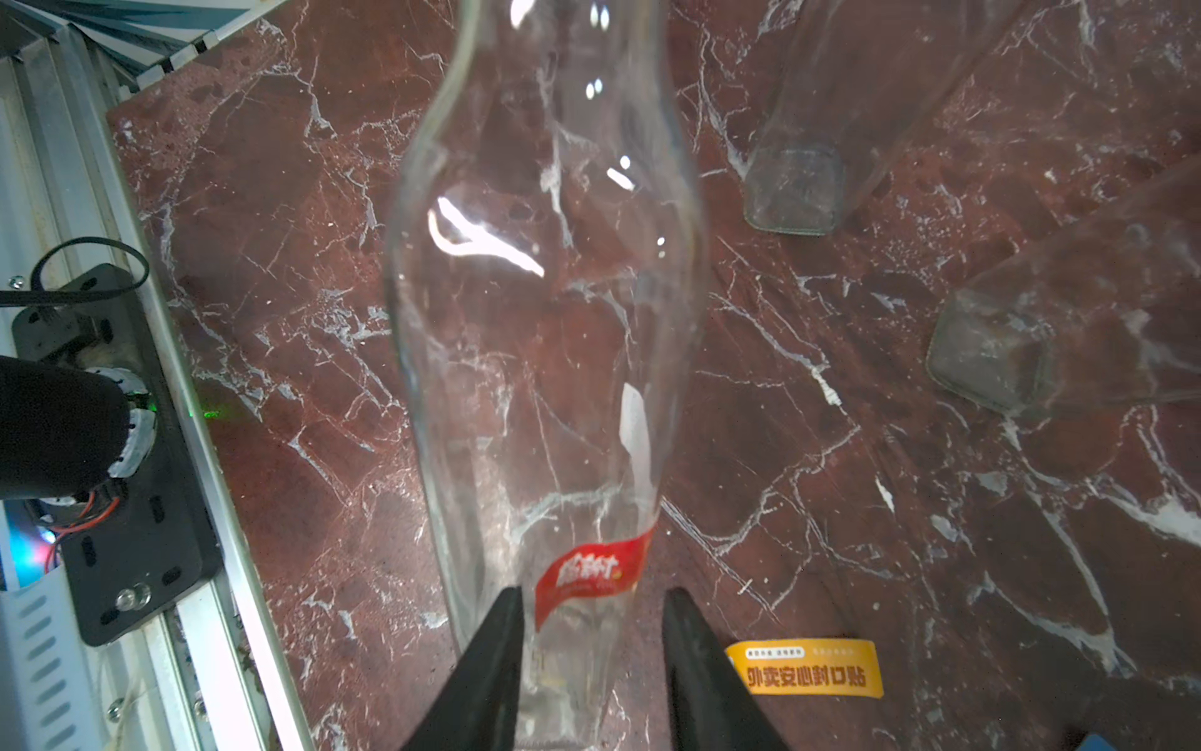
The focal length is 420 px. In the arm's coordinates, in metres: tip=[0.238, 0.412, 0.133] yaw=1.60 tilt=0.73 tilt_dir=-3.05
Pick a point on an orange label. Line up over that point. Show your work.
Orange label: pixel (805, 668)
Going straight down, the gripper lands at: (605, 545)
Error right in the image ≈ 0.092 m
Error up in the image ≈ -0.048 m
Image right, in the arm's axes = (cos(yaw), sin(yaw)) = (cos(1.60), sin(1.60)) = (-0.029, 1.000)
Image up, in the arm's axes = (-sin(yaw), cos(yaw)) = (-1.000, -0.029)
Move = error right × image right + error up × image up = 0.092 × (-0.029, 1.000) + (-0.048) × (-1.000, -0.029) = (0.045, 0.093) m
Target = tip + move = (0.238, 0.412) + (0.045, 0.093) = (0.283, 0.505) m
Distance to move = √(0.045² + 0.093²) = 0.103 m
Lined up already (within 0.02 m)? 0.103 ≥ 0.02, so no
